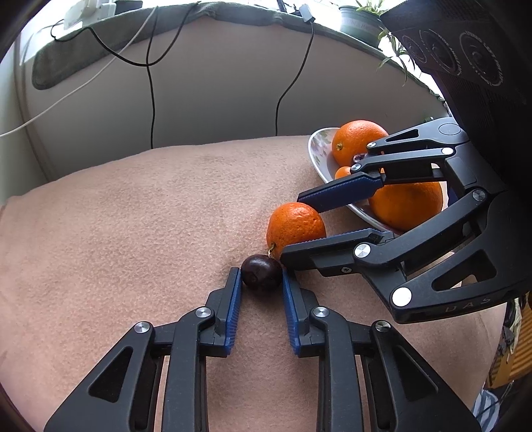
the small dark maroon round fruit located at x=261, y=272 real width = 24 millimeters
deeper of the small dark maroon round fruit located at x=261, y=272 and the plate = the plate
